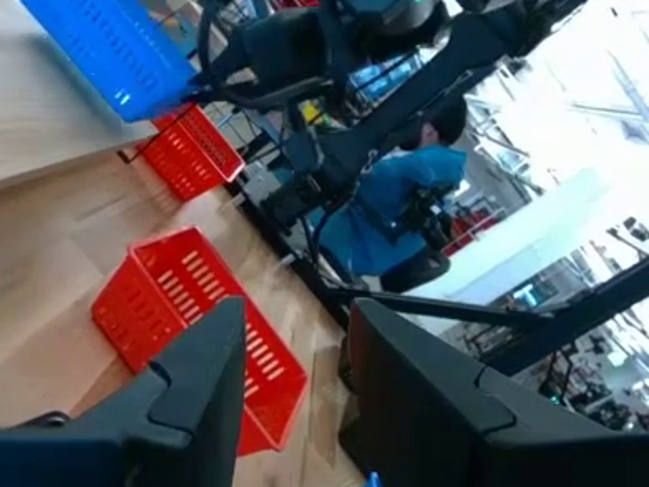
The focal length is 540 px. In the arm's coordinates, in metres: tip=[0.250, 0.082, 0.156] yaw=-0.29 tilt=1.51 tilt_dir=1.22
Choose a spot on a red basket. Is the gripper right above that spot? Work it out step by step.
Red basket: pixel (193, 285)
Where the gripper would land: below the image
Error right in the image ~ 0.077 m
Error up in the image ~ 0.284 m
Image right, in the arm's axes = (cos(yaw), sin(yaw)) = (cos(-0.29), sin(-0.29)) = (0.958, -0.286)
Image up, in the arm's axes = (-sin(yaw), cos(yaw)) = (0.286, 0.958)
Move = error right * image right + error up * image up = 0.077 * (0.958, -0.286) + 0.284 * (0.286, 0.958) = (0.155, 0.250) m
New position = tip + move = (0.250, 0.082) + (0.155, 0.250) = (0.405, 0.332) m
Distance to move = sqrt(0.155**2 + 0.250**2) = 0.294 m
Lined up (within 0.02 m)? 0.294 >= 0.02, so no
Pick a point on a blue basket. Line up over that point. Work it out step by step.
Blue basket: pixel (82, 4)
Where the gripper would land: below the image
Error right in the image ~ -0.133 m
Error up in the image ~ 0.356 m
Image right, in the arm's axes = (cos(yaw), sin(yaw)) = (cos(-0.29), sin(-0.29)) = (0.958, -0.286)
Image up, in the arm's axes = (-sin(yaw), cos(yaw)) = (0.286, 0.958)
Move = error right * image right + error up * image up = -0.133 * (0.958, -0.286) + 0.356 * (0.286, 0.958) = (-0.026, 0.379) m
New position = tip + move = (0.250, 0.082) + (-0.026, 0.379) = (0.224, 0.461) m
Distance to move = sqrt((-0.026)**2 + 0.379**2) = 0.380 m
Lined up before moving (within 0.02 m)? 0.380 >= 0.02, so no
